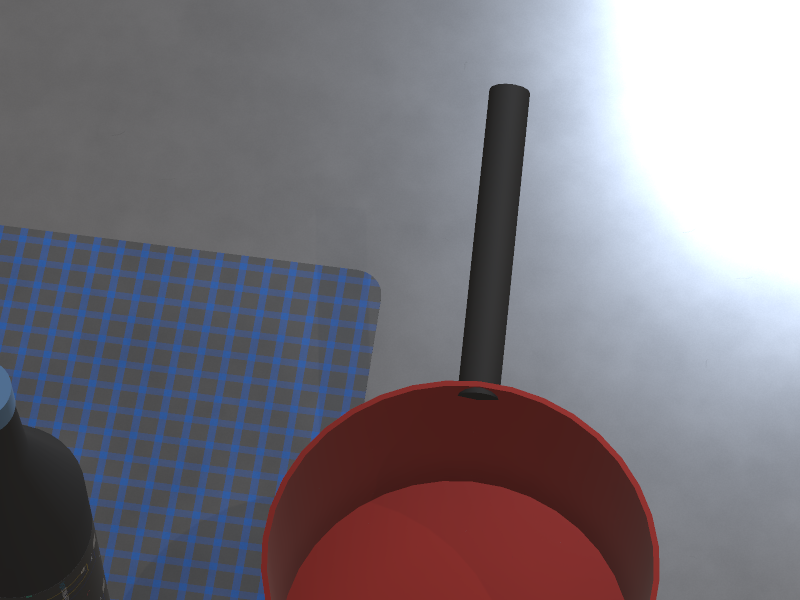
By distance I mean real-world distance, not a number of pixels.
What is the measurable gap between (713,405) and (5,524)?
1.480 ft

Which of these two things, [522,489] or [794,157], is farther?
[794,157]

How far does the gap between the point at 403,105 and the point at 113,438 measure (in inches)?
10.66

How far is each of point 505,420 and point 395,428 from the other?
0.190ft

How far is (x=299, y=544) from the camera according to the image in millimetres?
1589

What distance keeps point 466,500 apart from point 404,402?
107 millimetres

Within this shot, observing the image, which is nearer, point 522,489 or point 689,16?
point 522,489

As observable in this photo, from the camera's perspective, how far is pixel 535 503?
1.630 m

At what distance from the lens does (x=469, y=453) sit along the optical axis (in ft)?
5.270

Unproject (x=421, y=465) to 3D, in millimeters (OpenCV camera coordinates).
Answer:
(12, 90, 1615)

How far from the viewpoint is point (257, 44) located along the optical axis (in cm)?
177.6

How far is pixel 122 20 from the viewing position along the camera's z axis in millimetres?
1784

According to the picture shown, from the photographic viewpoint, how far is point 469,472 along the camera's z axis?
162.6 centimetres

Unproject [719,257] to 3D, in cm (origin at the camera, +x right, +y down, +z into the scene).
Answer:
(18.3, -2.4, 170.9)

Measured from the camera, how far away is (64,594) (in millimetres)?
1464

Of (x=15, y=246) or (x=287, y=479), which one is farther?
(x=15, y=246)

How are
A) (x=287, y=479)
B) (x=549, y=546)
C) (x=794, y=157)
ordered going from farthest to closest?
(x=794, y=157), (x=549, y=546), (x=287, y=479)

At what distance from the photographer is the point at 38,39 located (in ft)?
5.830

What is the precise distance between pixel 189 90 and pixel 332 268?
14.8cm

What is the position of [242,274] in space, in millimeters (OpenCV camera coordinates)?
(-90, -15, 1701)

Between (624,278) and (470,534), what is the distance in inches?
7.28

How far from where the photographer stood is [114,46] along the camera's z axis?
1.775 metres

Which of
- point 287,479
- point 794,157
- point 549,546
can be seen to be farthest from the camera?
point 794,157
